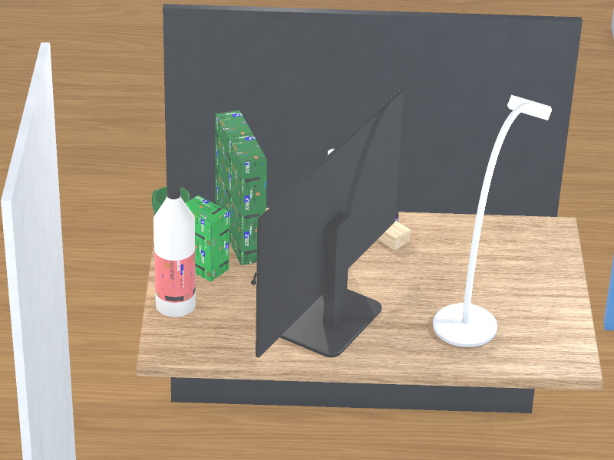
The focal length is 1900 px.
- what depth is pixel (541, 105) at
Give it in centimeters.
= 406
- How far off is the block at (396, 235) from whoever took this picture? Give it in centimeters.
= 435
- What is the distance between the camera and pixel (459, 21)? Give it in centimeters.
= 457
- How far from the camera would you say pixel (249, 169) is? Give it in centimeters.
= 415
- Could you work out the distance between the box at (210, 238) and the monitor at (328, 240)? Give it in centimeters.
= 32
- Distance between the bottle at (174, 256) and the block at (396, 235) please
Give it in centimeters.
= 58
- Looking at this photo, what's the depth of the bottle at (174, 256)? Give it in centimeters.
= 405
